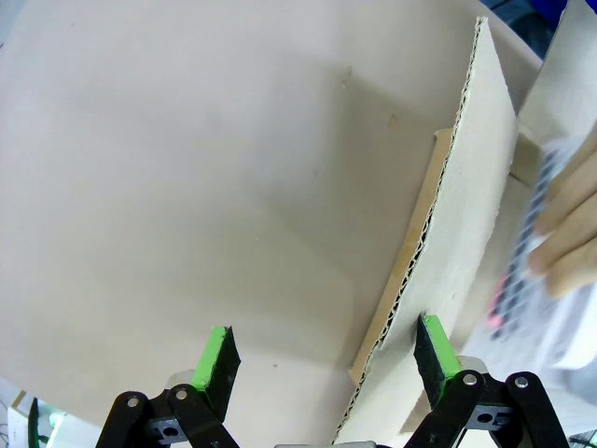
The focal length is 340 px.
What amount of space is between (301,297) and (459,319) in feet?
0.611

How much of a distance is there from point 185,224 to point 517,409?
0.253m

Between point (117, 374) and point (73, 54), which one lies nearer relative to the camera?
point (73, 54)

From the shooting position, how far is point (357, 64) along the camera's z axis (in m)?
0.268

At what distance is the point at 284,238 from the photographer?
284 millimetres

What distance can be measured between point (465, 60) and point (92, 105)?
352 millimetres

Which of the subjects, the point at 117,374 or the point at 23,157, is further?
the point at 117,374

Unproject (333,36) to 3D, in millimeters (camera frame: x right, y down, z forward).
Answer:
(30, -166, 259)

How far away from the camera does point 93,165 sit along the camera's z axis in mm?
240

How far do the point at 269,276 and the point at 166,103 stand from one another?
6.63 inches

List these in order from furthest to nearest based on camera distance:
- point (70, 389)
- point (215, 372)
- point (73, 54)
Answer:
point (70, 389) > point (73, 54) > point (215, 372)

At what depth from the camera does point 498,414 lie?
0.083 m

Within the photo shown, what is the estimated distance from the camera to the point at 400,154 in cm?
29.1

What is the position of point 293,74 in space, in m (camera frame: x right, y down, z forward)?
(-0.004, -0.127, 0.259)

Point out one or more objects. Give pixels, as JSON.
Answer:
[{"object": "blurred basket", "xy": [560, 322]}]

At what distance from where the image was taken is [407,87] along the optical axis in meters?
0.280

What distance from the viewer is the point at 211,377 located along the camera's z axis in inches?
4.32

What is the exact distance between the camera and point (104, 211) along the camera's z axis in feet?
0.817
